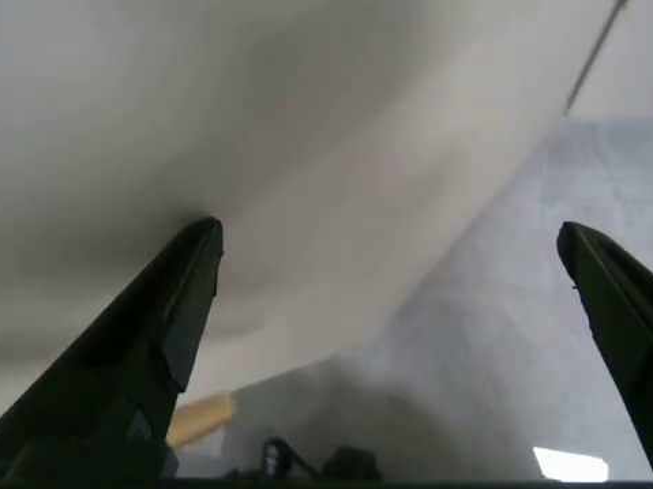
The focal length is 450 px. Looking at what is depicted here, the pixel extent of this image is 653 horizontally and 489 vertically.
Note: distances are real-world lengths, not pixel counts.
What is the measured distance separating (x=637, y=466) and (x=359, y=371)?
414 millimetres

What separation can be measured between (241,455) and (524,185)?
2.122 ft

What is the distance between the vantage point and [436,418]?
672 mm

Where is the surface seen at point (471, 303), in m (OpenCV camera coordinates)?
(0.227, 0.092, 0.683)

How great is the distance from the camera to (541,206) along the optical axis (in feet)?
2.206

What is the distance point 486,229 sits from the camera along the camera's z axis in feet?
2.276

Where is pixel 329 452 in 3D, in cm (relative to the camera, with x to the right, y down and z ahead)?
(0.5, 33.6, 71.8)

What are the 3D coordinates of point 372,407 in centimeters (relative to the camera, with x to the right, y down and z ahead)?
(7.5, 26.1, 70.6)

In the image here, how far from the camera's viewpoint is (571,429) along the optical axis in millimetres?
611

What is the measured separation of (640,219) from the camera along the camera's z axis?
0.625 metres

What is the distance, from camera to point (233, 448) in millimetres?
773

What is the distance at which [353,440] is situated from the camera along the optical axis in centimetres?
70.9

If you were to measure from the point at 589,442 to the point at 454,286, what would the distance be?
0.288m

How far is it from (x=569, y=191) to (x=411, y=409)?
42.0cm

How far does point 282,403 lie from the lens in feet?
2.479

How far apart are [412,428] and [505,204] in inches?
14.98

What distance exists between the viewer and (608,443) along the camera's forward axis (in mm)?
594

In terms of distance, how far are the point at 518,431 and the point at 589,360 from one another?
0.147 m
